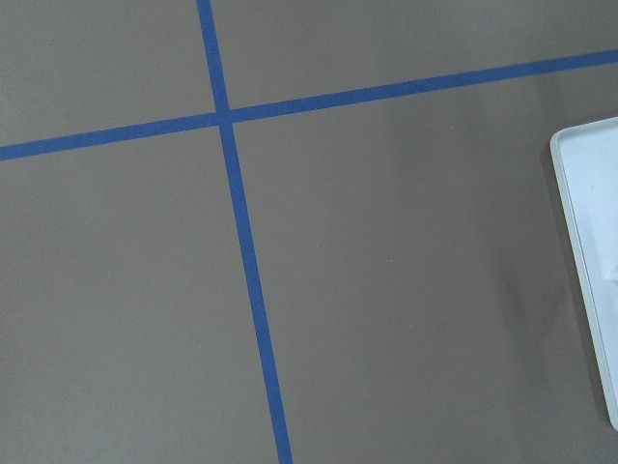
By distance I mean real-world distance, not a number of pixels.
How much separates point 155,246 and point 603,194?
0.344 meters

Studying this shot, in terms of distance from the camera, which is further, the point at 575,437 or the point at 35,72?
the point at 575,437

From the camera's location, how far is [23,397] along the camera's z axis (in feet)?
1.049

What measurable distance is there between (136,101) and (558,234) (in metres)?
0.333

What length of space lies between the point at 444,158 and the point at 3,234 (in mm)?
327

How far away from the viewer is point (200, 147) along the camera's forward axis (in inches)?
12.94

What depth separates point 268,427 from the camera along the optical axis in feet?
1.087

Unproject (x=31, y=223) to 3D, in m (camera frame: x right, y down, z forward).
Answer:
(-0.199, -0.008, 0.321)

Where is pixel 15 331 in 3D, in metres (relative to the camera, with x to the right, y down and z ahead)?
(-0.210, 0.069, 0.320)

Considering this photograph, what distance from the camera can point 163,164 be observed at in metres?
0.327

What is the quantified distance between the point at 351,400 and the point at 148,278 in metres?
0.174

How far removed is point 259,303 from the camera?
0.331 metres

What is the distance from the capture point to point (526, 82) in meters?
0.345

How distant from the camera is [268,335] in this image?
1.087ft

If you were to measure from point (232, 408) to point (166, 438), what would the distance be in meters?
0.052

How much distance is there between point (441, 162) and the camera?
0.341 m

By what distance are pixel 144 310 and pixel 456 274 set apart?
233 millimetres

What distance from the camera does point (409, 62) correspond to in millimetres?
339

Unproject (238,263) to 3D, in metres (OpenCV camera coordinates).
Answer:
(-0.052, 0.021, 0.330)

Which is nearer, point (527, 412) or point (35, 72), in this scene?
point (35, 72)
